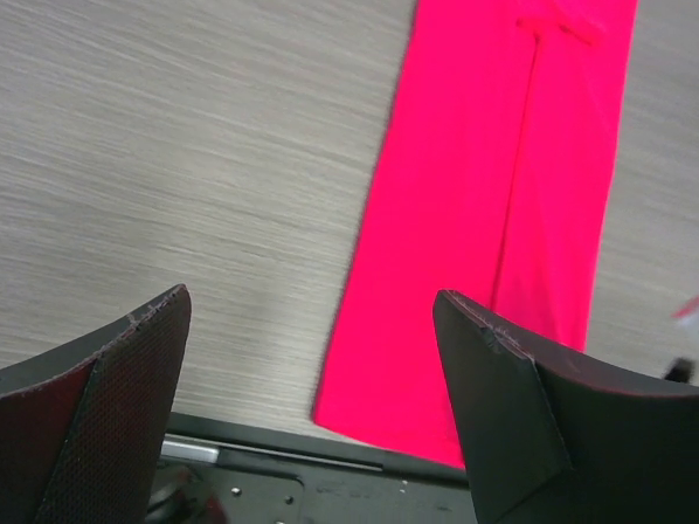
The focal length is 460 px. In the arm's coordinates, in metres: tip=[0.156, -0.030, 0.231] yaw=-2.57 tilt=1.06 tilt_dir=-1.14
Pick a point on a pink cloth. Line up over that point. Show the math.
Pink cloth: at (492, 181)
Going straight down, the gripper lands at: (252, 315)
Offset right in the image ≈ 0.217 m
Offset up in the image ≈ 0.122 m
Image right, in the arm's axes = (cos(yaw), sin(yaw)) = (cos(-2.57), sin(-2.57)) = (-0.841, -0.541)
Image up, in the arm's axes = (-sin(yaw), cos(yaw)) = (0.541, -0.841)
Move = offset right × image right + offset up × image up = 0.217 × (-0.841, -0.541) + 0.122 × (0.541, -0.841) = (-0.116, -0.220) m
Target = tip + move = (0.156, -0.030) + (-0.116, -0.220) = (0.040, -0.250) m
Length of the move = √((-0.116)² + (-0.220)²) = 0.249 m
Already lined up (within 0.02 m)? 0.249 ≥ 0.02, so no
